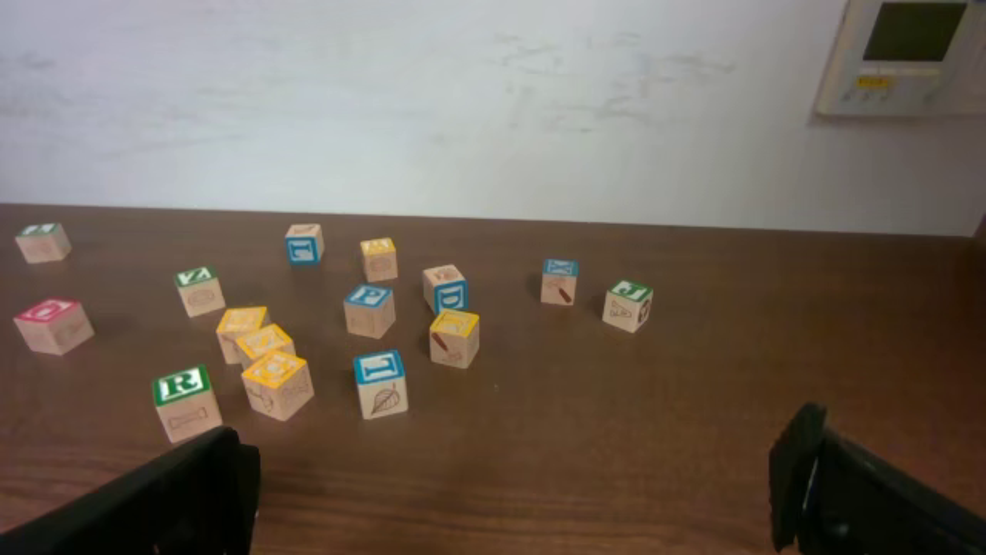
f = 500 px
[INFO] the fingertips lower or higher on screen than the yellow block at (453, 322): Lower.
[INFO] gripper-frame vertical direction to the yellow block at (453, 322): Down.
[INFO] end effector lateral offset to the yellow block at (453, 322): Left 0.028 metres.
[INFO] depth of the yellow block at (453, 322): 0.375 metres.
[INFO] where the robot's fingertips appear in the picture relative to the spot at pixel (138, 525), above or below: Above.
